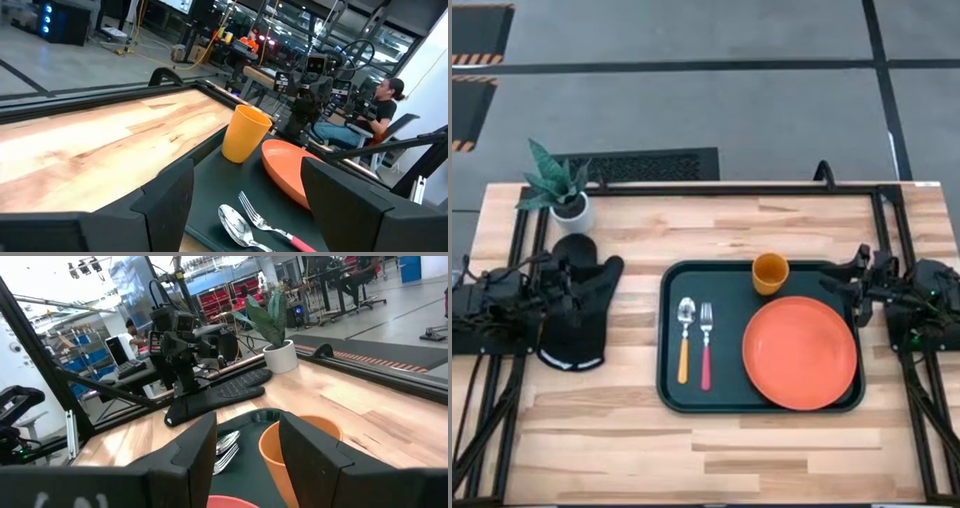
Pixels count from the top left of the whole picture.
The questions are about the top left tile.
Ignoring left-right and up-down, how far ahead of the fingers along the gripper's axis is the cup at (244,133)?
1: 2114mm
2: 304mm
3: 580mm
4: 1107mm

2

